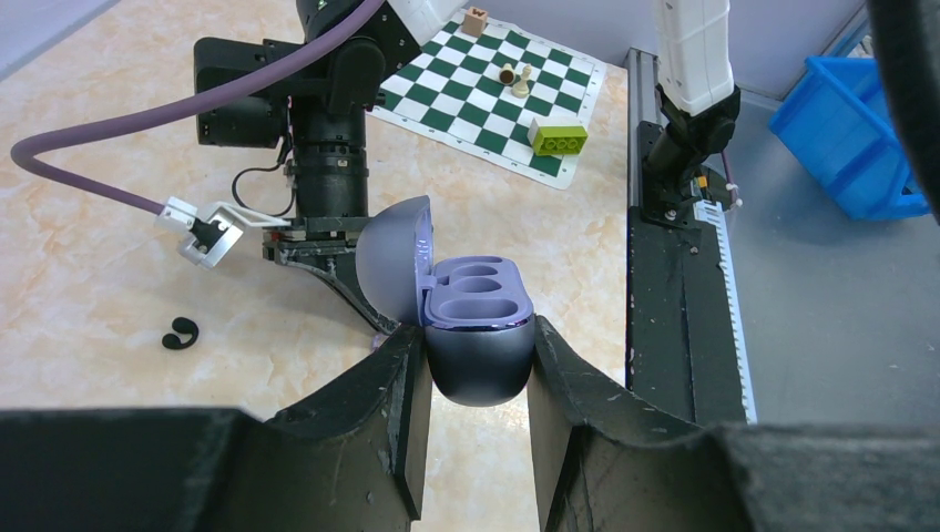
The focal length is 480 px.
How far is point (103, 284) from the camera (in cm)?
40.3
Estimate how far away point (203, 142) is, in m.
0.330
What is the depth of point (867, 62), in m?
0.728
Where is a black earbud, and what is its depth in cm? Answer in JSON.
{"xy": [184, 326], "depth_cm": 38.7}
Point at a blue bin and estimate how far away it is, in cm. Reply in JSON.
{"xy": [830, 122], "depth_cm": 67.4}
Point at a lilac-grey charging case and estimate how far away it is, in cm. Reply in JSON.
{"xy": [458, 296], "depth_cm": 12.0}
